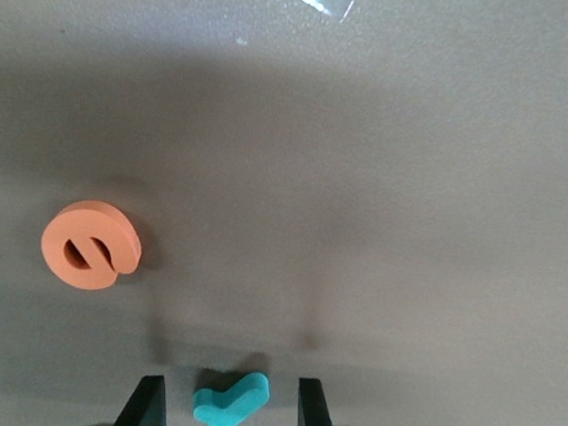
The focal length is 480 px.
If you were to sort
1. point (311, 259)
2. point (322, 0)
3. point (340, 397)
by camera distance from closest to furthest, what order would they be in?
point (322, 0), point (311, 259), point (340, 397)

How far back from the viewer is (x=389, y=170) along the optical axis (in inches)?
5.58

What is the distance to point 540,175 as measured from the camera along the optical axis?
14.8cm

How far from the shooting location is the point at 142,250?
14.2 cm

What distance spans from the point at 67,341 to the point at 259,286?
0.065 m

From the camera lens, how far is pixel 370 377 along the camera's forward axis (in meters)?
0.168

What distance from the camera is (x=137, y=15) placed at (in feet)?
0.395

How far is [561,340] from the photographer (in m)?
0.171

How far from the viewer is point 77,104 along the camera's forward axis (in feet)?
0.413

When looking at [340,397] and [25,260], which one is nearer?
[25,260]

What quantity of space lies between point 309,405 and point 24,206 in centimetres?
10.0

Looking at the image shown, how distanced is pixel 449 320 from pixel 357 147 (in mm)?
70

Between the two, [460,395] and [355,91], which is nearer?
[355,91]

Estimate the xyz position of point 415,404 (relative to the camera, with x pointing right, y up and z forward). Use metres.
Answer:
(0.049, -0.071, 0.175)

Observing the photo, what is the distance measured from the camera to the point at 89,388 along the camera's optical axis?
158 millimetres

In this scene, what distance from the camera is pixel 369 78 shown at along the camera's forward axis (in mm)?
132

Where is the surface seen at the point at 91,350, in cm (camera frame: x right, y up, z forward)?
(-6.3, -4.5, 15.3)

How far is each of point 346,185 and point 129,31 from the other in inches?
2.84

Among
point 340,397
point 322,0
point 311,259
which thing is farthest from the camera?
point 340,397

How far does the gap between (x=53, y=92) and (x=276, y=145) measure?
0.061m

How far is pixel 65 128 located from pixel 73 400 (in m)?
0.094

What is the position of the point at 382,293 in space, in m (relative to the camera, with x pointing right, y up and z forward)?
(0.032, -0.026, 0.156)

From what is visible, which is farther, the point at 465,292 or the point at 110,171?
the point at 465,292
